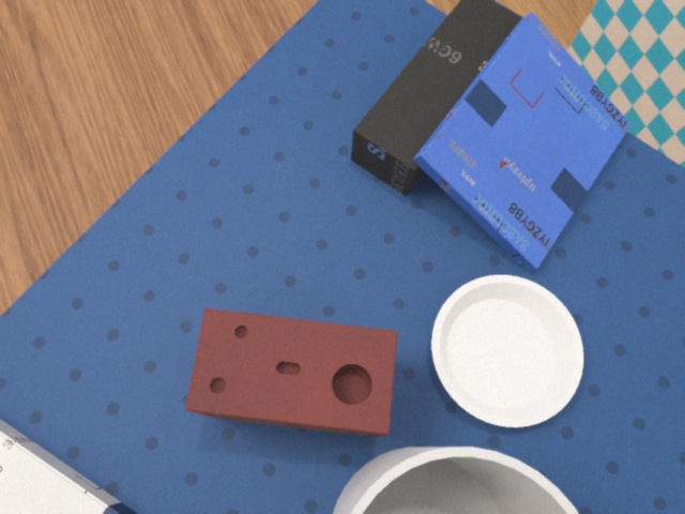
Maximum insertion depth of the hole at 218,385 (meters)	0.004 metres
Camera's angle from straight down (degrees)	18°
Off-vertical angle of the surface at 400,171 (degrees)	0°
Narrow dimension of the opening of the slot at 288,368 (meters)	0.005 metres
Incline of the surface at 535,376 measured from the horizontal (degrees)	0°
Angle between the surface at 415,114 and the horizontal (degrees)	0°
